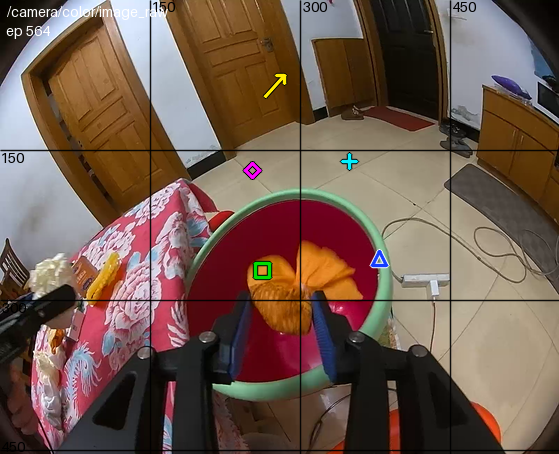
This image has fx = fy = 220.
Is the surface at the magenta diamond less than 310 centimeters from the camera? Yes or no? Yes.
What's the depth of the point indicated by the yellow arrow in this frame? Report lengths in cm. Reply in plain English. The depth at the point indicated by the yellow arrow is 164.8 centimeters.
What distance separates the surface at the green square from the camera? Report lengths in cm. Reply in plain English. From the lens, the surface at the green square is about 13.1 centimeters away.
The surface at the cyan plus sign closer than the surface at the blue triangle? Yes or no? No.
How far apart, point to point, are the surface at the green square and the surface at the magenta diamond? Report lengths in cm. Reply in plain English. Taking depth into account, the surface at the green square and the surface at the magenta diamond are 150.9 centimeters apart.
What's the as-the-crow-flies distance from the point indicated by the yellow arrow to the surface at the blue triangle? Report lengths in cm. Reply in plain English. The Euclidean distance from the point indicated by the yellow arrow to the surface at the blue triangle measures 222.6 centimeters.
